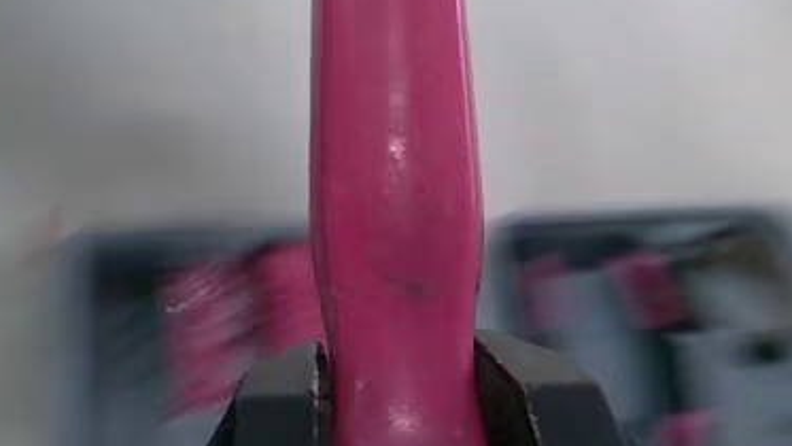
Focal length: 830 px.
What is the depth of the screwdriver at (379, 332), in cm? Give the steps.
Physical size ~ 1.6 cm
Edge pixels: (328, 334), (472, 330)
Size in the image = sqrt((472 - 328)**2 + (334 - 330)**2) = 144 px
Depth = focal length * physical size / size in the image = 830 * 1.6 / 144 = 9.2 cm
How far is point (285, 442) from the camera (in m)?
0.07
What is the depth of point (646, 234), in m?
0.28
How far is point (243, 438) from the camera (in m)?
0.07
